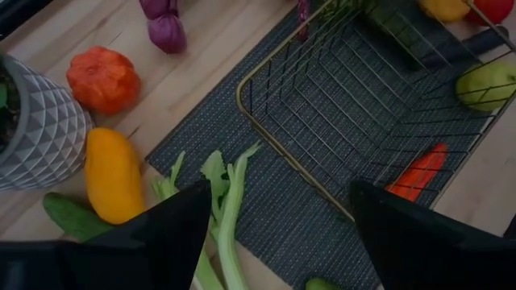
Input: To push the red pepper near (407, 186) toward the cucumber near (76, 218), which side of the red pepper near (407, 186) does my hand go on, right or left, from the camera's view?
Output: right
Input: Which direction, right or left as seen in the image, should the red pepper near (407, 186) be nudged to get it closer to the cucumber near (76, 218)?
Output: left
